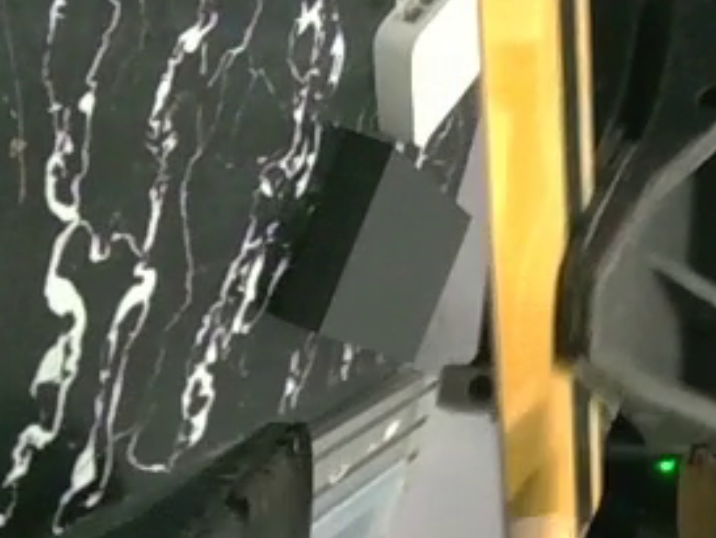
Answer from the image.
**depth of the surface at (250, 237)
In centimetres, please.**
52.4

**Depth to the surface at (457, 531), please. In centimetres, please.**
84.4

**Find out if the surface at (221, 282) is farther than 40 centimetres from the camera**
yep

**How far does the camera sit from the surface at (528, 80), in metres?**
0.126

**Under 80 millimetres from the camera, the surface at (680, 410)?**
nope

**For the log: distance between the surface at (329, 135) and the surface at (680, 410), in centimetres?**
39.0

